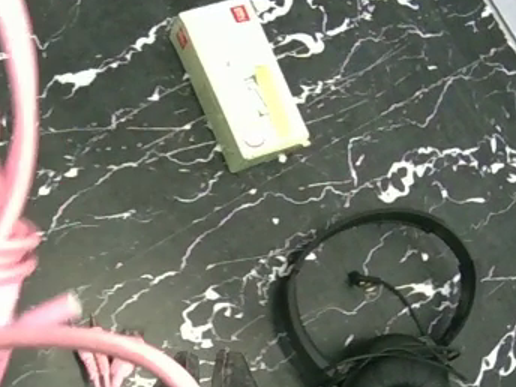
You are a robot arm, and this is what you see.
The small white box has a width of 6.0 cm.
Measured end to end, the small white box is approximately 11.4 cm.
